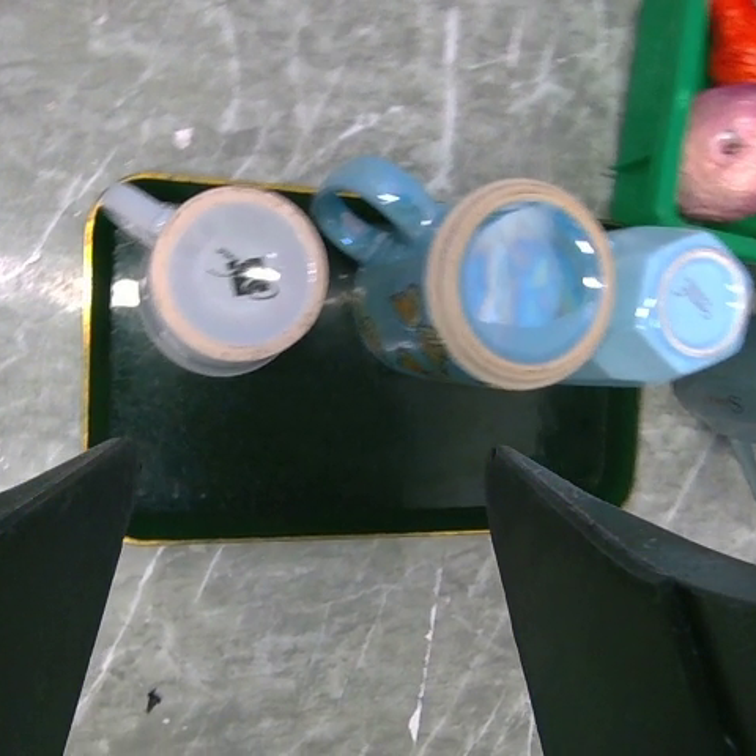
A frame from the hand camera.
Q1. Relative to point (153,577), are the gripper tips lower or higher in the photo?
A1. higher

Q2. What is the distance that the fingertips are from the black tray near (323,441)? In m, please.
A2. about 0.196 m

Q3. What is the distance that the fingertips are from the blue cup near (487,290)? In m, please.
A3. about 0.121 m

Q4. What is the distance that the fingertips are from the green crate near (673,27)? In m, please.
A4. about 0.334 m

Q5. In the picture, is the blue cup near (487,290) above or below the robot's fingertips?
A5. above

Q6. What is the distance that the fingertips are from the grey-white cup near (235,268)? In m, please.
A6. about 0.115 m

